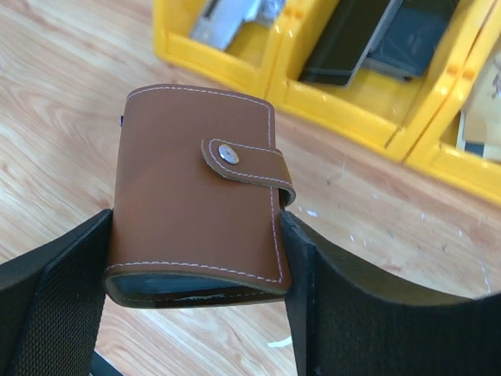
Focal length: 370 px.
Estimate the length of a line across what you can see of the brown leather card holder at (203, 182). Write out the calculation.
True span ≈ 8.6 cm
Edge pixels: (196, 305), (207, 88)
Span in the image = sqrt((207 - 196)^2 + (305 - 88)^2) = 217 px
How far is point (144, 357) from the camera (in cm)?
33.0
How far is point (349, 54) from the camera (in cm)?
30.4
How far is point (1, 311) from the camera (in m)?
0.067
